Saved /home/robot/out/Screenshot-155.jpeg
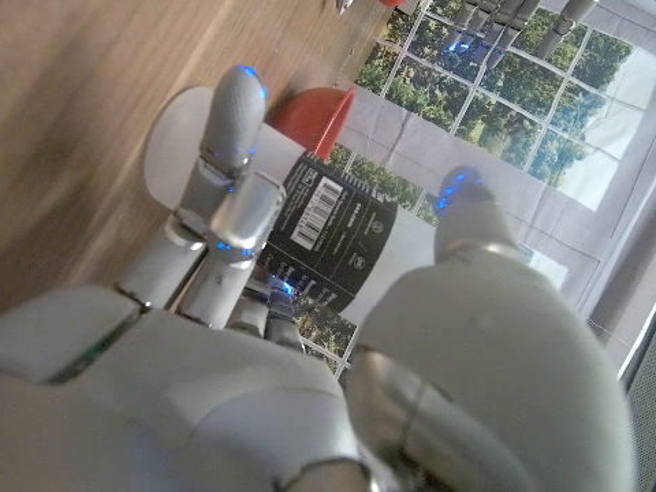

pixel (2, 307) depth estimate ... 9.7 centimeters
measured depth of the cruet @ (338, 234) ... 12.4 centimeters
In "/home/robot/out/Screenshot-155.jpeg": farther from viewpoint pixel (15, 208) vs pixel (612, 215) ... pixel (612, 215)
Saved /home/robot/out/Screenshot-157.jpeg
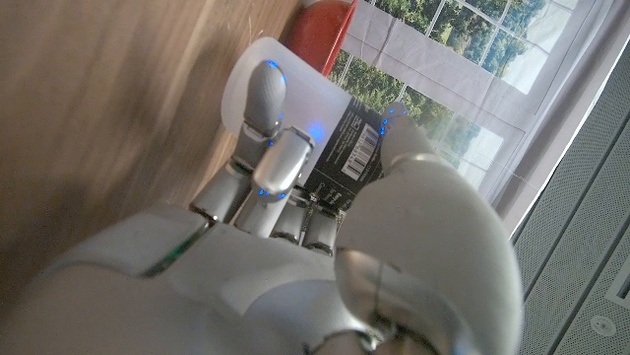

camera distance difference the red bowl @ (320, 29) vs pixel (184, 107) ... 11.9 centimeters
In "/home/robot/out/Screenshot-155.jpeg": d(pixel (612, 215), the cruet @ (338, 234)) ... 100.0 centimeters
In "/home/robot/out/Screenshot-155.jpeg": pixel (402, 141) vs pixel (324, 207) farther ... pixel (402, 141)
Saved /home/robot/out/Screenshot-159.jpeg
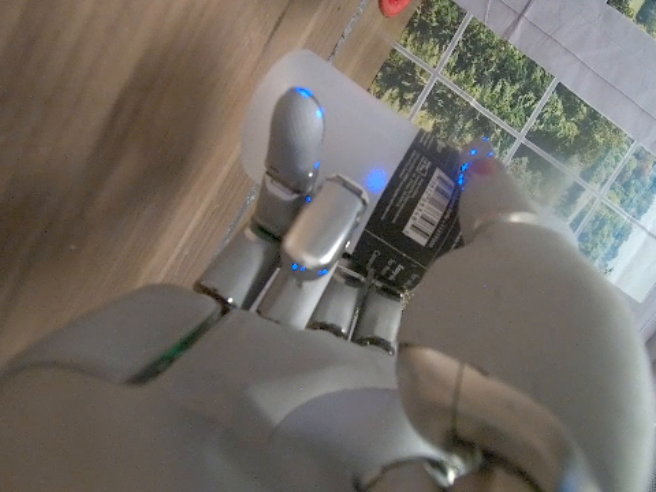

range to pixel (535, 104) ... 53.6 centimeters
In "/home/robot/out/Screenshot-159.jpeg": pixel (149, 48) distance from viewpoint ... 13.9 centimeters
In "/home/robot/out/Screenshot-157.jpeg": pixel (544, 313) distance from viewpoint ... 115.1 centimeters
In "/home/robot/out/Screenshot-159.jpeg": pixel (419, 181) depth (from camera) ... 11.6 centimeters
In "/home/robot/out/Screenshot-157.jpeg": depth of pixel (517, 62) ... 72.9 centimeters
